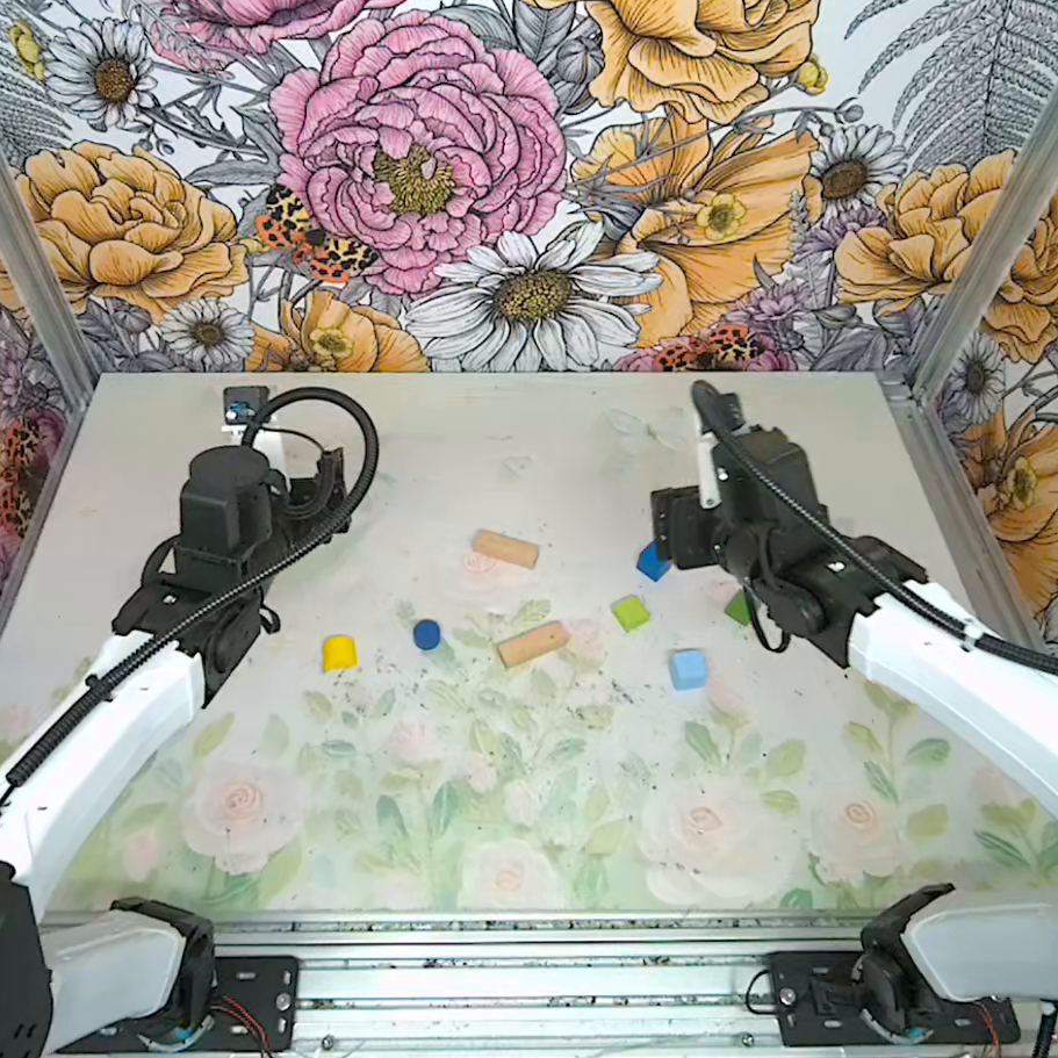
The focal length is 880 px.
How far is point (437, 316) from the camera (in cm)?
118.6
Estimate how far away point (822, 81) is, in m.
0.953
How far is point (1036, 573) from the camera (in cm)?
105.2
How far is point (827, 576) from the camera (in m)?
0.592
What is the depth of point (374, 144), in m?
0.998
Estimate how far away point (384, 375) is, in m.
1.236
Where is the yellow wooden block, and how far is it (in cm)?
(339, 652), 96.0 cm
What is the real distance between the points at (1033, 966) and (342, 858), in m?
0.553
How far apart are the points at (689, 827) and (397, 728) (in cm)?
30.4
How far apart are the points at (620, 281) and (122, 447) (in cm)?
68.1
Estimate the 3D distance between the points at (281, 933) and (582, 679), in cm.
38.1
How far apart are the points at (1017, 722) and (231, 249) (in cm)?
94.7
